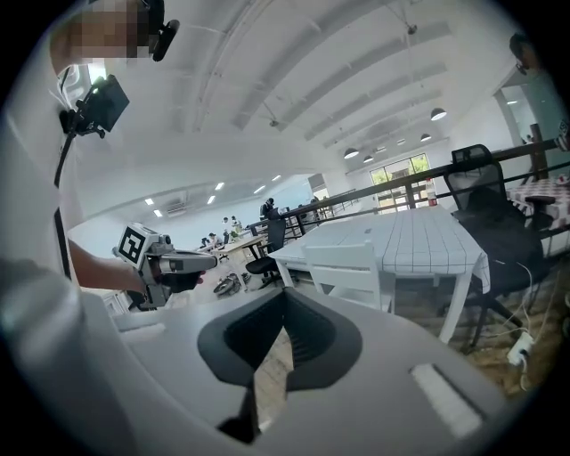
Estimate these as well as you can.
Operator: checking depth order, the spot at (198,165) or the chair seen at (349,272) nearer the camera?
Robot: That's the chair seen at (349,272).
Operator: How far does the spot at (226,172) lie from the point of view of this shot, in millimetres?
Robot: Somewhere near 2904 mm.
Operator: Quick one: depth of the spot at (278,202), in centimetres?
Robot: Estimated at 547.6 cm.
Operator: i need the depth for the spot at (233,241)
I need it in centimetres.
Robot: I'd say 293.9 cm.
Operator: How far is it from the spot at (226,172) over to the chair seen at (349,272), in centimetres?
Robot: Looks like 320.7 cm.
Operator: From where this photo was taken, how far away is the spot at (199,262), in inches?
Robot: 8.7 in, roughly.
